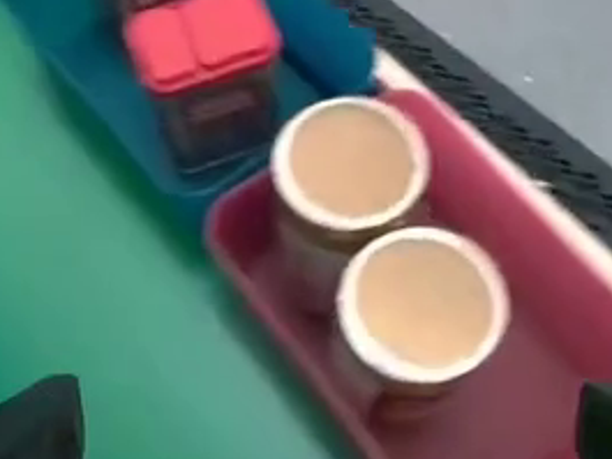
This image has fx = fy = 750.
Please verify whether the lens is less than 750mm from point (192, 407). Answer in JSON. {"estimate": true}
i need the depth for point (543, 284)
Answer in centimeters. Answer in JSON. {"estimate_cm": 36.2}
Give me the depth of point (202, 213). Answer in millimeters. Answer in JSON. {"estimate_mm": 366}
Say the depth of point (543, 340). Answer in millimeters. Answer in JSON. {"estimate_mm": 381}
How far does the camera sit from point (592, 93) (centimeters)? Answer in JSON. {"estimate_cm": 156.6}
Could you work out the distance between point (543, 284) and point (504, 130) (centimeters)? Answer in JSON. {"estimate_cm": 42.5}
